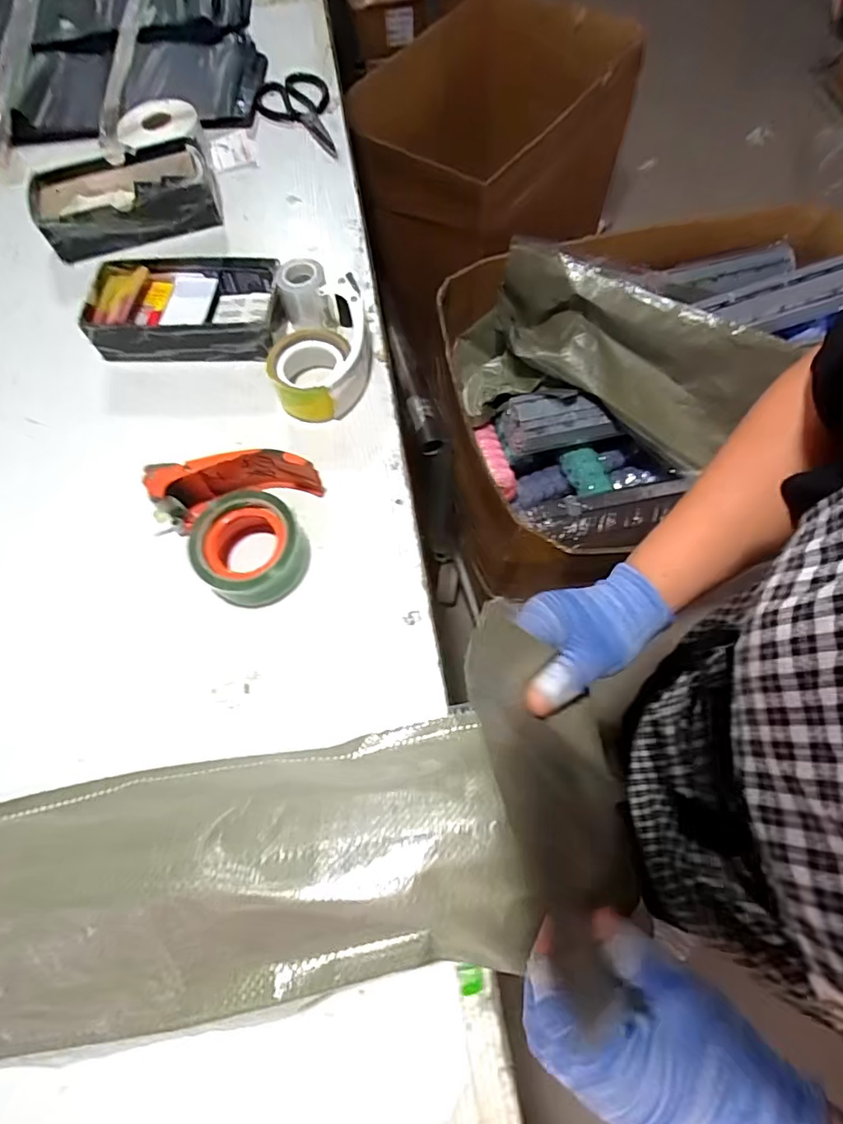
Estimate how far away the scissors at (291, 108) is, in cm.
81.4
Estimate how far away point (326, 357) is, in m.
0.565
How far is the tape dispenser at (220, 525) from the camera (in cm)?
51.8
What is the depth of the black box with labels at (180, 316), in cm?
63.7
